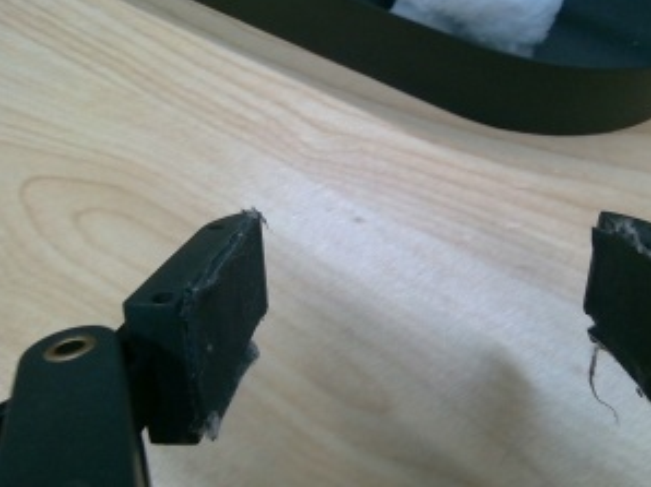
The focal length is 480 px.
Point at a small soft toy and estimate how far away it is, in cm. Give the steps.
Location: (490, 3)
Endpoints: (392, 9), (558, 9)
Span in the image = 558 - 392 = 166 px
Physical span ≈ 5.0 cm
Depth = focal length * physical span / span in the image = 480 * 5.0 / 166 = 14.5 cm
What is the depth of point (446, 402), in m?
0.116
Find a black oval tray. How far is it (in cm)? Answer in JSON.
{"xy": [649, 18], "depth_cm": 19.2}
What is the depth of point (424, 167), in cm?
15.1
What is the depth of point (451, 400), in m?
0.116
